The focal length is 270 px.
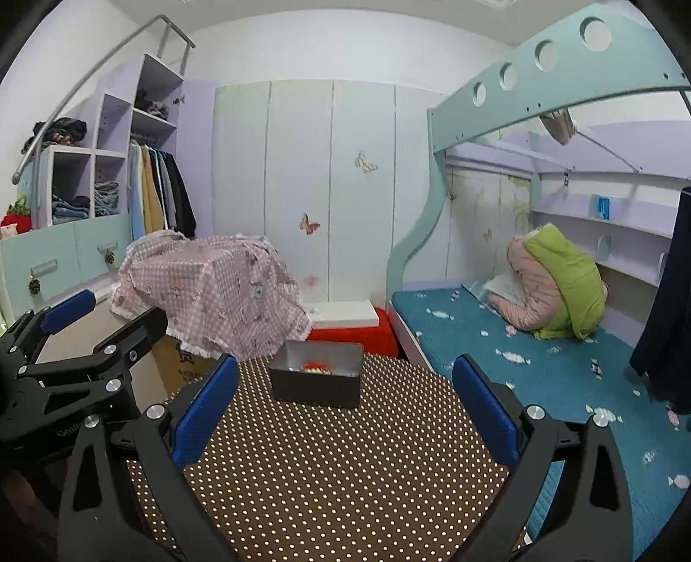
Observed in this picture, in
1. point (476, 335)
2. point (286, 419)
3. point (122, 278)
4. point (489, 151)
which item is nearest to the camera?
point (286, 419)

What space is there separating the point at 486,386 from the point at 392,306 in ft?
5.066

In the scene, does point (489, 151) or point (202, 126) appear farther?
point (489, 151)

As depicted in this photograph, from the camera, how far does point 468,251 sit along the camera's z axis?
1.702 m

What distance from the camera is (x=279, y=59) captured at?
4.091 feet

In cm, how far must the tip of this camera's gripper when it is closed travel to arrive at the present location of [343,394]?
28.3

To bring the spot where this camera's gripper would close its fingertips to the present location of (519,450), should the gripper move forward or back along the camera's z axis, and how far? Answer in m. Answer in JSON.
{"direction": "back", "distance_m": 0.073}

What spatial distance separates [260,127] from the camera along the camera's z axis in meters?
1.383

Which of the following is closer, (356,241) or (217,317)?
(217,317)

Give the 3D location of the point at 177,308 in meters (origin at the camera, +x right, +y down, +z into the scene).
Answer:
(-0.661, 0.108, 0.904)

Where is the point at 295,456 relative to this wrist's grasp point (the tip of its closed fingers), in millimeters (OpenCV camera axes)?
(-66, 193, 162)

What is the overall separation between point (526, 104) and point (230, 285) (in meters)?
1.299

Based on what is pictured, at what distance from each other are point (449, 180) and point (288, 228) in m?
1.076

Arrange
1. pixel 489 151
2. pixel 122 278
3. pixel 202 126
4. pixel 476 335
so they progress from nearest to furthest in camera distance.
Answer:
pixel 122 278 → pixel 476 335 → pixel 202 126 → pixel 489 151

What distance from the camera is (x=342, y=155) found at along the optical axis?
4.866 ft

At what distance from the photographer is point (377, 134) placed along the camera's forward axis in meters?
1.457

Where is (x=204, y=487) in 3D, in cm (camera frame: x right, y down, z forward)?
(-17.1, 25.0, 21.7)

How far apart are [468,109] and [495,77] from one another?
0.271 meters

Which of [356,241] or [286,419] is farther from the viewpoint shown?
[356,241]

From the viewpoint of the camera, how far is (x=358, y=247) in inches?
65.02

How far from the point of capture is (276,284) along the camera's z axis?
1.348 meters

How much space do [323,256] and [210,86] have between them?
137.6 cm

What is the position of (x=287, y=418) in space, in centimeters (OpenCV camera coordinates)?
(-8.7, 20.9, 36.1)

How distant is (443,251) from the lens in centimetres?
169.0

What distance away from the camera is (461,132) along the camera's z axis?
3.538ft

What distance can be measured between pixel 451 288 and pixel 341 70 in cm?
164.7

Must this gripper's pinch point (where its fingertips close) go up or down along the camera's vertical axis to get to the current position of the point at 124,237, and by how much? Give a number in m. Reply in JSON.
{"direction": "up", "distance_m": 0.231}
